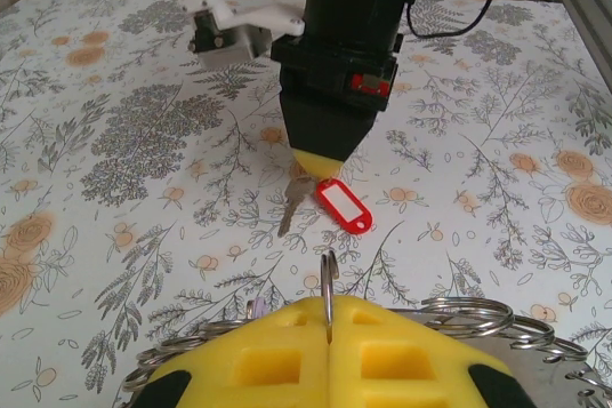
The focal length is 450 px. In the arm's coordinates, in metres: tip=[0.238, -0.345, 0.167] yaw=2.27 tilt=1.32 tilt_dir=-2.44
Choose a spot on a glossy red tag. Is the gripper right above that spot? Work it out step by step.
Glossy red tag: pixel (341, 205)
Where the gripper would land: below the image
Gap right in the image ~ 0.008 m
Gap up in the image ~ 0.165 m
Image right, in the arm's axes = (cos(yaw), sin(yaw)) = (cos(2.27), sin(2.27)) = (-0.644, 0.765)
Image up, in the arm's axes = (-sin(yaw), cos(yaw)) = (-0.765, -0.644)
Move = gap right * image right + gap up * image up = 0.008 * (-0.644, 0.765) + 0.165 * (-0.765, -0.644) = (-0.131, -0.100) m
Target = tip + move = (0.238, -0.345) + (-0.131, -0.100) = (0.107, -0.445) m
Distance to move = sqrt((-0.131)**2 + (-0.100)**2) = 0.165 m
Lined up (within 0.02 m)? 0.165 >= 0.02, so no
